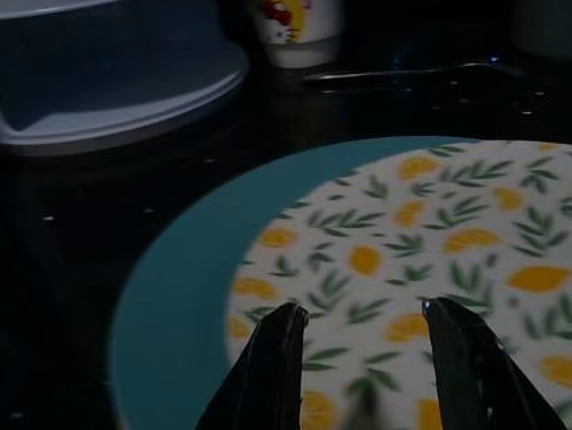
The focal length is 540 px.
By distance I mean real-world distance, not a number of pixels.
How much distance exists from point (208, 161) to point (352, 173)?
11.1 centimetres

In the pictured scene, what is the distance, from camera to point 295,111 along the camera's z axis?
0.405 meters

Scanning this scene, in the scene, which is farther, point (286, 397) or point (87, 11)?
point (87, 11)

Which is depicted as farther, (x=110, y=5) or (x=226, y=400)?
(x=110, y=5)

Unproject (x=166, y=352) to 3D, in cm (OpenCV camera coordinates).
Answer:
(-4.2, 4.9, 19.6)

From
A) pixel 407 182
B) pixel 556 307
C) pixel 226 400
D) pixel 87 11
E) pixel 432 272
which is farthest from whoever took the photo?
pixel 87 11

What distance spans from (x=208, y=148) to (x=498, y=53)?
268 mm

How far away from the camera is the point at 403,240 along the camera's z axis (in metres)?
0.227

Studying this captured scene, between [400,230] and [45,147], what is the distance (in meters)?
0.272

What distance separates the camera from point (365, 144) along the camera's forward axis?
300mm

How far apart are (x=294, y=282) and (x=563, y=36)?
33.7cm

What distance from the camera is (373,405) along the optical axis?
0.519 feet

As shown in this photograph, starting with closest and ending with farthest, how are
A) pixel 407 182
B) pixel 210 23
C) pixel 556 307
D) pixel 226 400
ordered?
pixel 226 400
pixel 556 307
pixel 407 182
pixel 210 23

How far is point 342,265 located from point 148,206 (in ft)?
0.457

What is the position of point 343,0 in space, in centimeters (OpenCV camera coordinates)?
(5.2, -19.1, 47.5)

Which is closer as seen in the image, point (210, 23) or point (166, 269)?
point (166, 269)

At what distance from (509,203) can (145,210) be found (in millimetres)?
194

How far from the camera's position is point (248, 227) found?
0.844 ft

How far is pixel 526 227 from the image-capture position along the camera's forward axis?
8.47 inches

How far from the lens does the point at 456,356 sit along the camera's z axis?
0.090 m

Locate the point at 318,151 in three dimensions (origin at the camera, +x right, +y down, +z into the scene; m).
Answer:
(0.019, -0.036, 0.303)

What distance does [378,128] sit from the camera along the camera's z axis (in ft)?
1.186

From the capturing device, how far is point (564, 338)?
16.3cm
